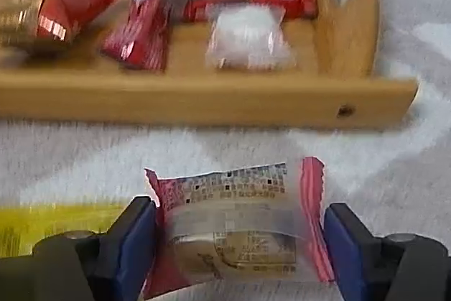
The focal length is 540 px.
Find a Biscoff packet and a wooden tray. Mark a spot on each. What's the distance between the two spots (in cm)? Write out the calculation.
Biscoff packet: pixel (253, 222), depth ≈ 13.4 cm
Wooden tray: pixel (333, 76), depth ≈ 23.8 cm
Difference in the image plane ≈ 5.4 cm
Depth difference = 23.8 - 13.4 = 10.4 cm
Straight-line distance = √(difference in the image plane² + depth difference²) = √(5.4² + 10.4²) = 11.7 cm
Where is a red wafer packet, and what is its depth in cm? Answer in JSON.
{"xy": [138, 44], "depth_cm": 27.2}
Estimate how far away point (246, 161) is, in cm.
23.6
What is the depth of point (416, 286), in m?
0.077
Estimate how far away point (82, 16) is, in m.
0.291
